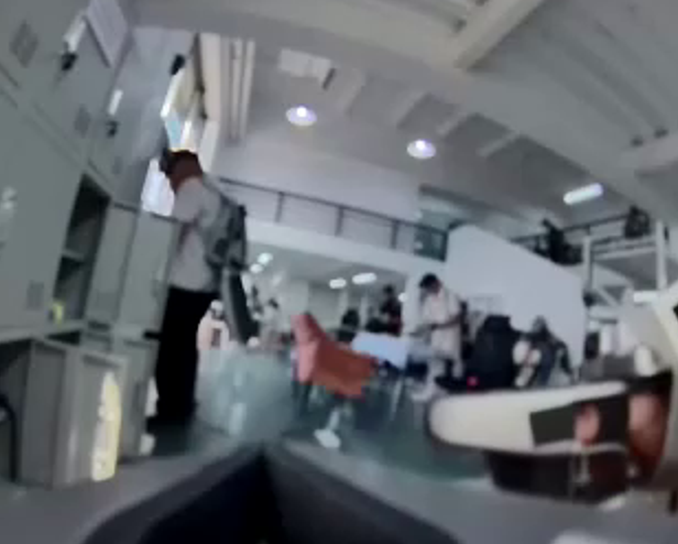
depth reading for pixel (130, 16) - 138 centimetres.
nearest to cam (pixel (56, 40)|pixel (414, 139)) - Pixel (56, 40).
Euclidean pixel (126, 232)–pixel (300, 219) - 549 centimetres.
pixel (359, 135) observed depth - 669 centimetres.
